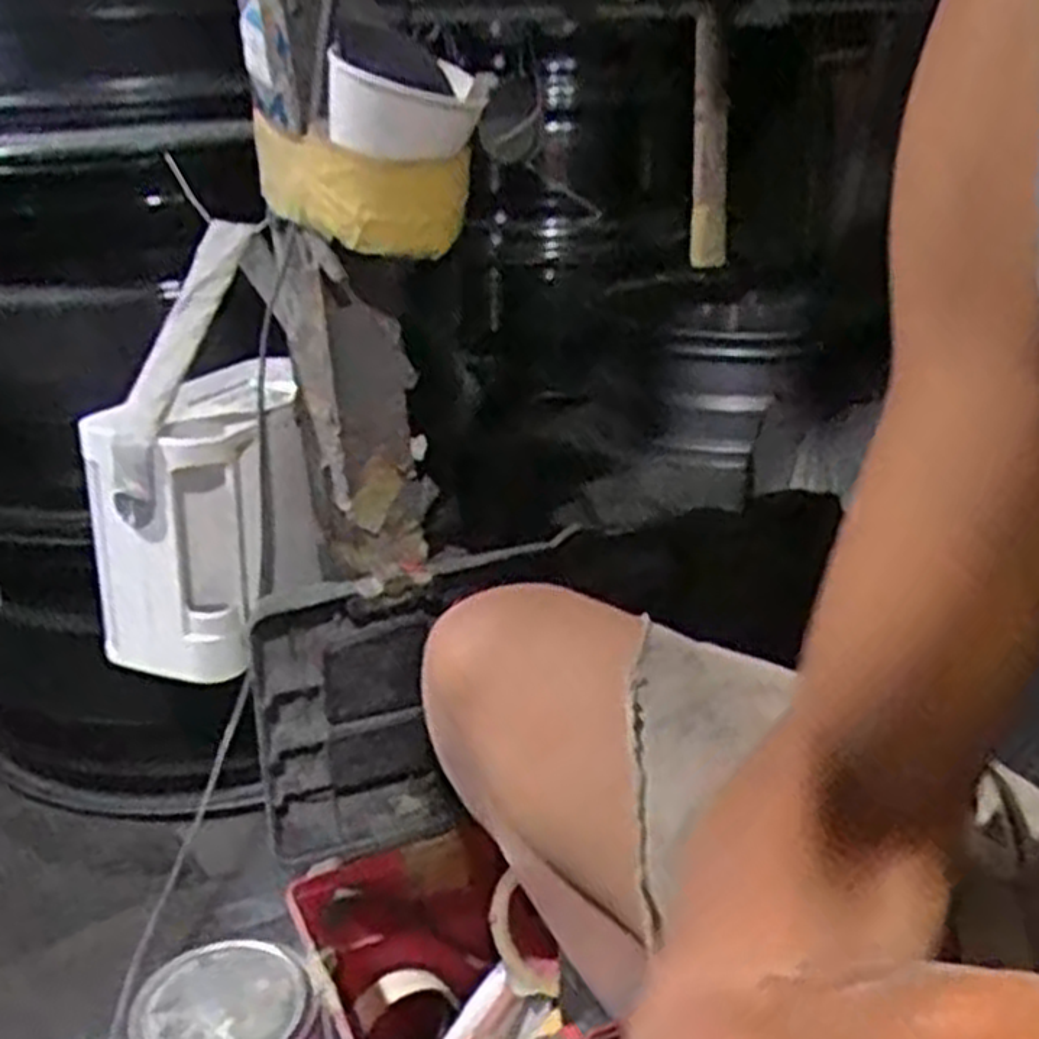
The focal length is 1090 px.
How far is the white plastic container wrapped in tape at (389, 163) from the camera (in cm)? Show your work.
Endpoints: (253, 114), (481, 114)
Actual size ≈ 12.9 cm
Size in the image = 481 - 253 = 228 px
Depth = focal length * actual size / size in the image = 1090 * 12.9 / 228 = 61.7 cm
